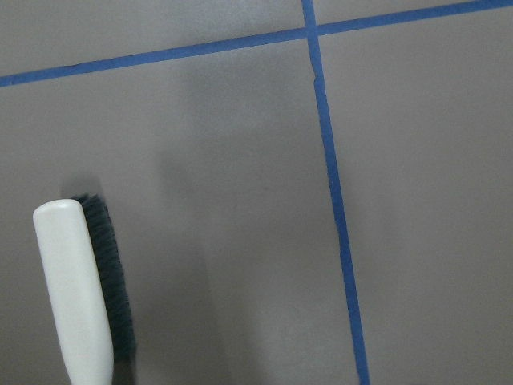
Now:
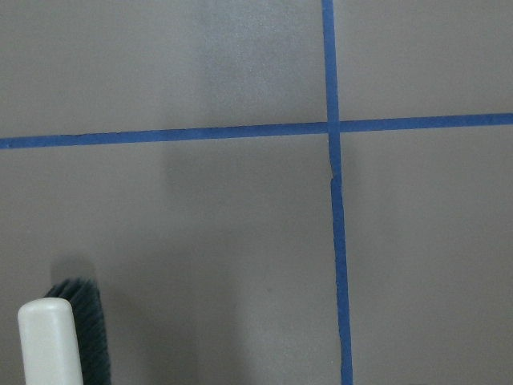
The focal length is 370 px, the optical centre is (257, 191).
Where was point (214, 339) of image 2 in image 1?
[218, 240]
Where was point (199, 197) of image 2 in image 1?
[191, 110]
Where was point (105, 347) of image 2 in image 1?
[117, 258]
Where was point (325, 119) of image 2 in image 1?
[303, 25]
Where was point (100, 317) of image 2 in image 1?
[110, 230]
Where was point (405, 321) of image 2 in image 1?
[397, 205]
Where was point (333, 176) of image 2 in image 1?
[315, 76]
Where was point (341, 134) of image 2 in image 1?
[319, 37]
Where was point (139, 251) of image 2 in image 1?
[140, 165]
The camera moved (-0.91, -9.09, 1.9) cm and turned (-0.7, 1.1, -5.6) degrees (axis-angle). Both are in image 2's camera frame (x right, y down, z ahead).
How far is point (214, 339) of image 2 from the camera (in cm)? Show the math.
Same point in image 1: (218, 240)
Lens distortion: small
With the camera's turn undone = (218, 240) rotated by (0.7, -1.1, 5.6) degrees = (206, 231)
Disparity in y = 231 - 339 = -108 px
Pixels from centre = 231 - 191 = 40 px
Depth = (focal length × move down - pixels from centre × move ahead) / disparity = (370 × (-9.09) - 40 × 1.9) / (-108) = (-3363.3 - 76) / (-108) = -3439.3 / (-108) = 31.8 cm
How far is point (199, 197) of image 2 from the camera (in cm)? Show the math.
Same point in image 1: (191, 110)
Lens distortion: small
With the camera's turn undone = (191, 110) rotated by (0.7, -1.1, 5.6) degrees = (192, 99)
Disparity in y = 99 - 197 = -98 px
Pixels from centre = 99 - 191 = -92 px
Depth = (focal length × move down - pixels from centre × move ahead) / disparity = (370 × (-9.09) - (-92) × 1.9) / (-98) = (-3363.3 - (-174.8)) / (-98) = -3188.5 / (-98) = 32.5 cm
